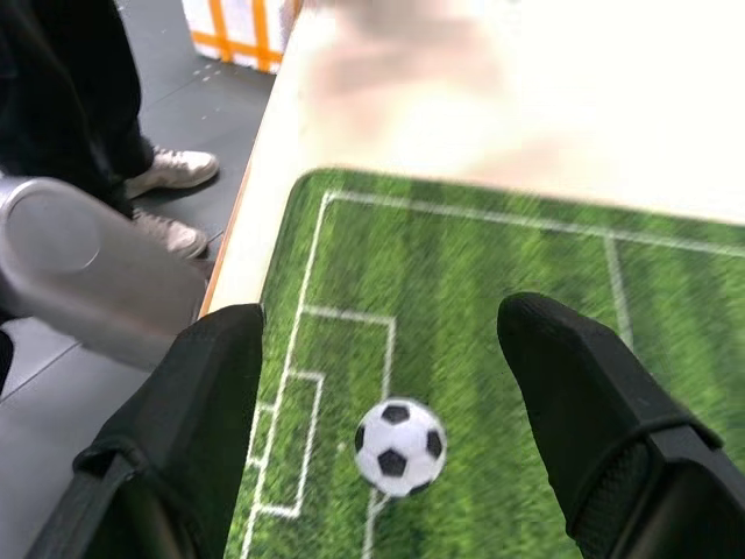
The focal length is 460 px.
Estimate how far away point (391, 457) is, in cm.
10.9
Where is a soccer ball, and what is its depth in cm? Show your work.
Pixel: (399, 437)
Edge pixels: (367, 480), (433, 413)
Apparent size = sqrt((433 - 367)**2 + (480 - 413)**2) = 94 px
Actual size ~ 2.3 cm
Depth = focal length * actual size / apparent size = 460 * 2.3 / 94 = 11.3 cm
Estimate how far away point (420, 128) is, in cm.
19.3
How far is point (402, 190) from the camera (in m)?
0.173
